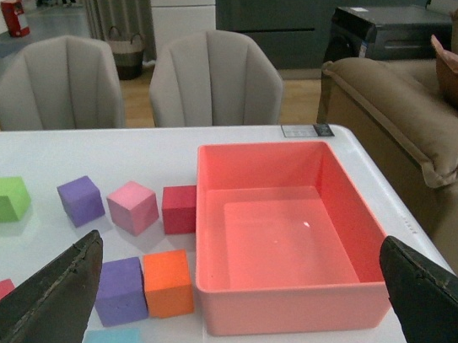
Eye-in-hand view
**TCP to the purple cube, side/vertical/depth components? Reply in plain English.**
The end effector reaches the purple cube with its fingertips after moving 12.4 centimeters left, 27.1 centimeters down and 21.2 centimeters forward.

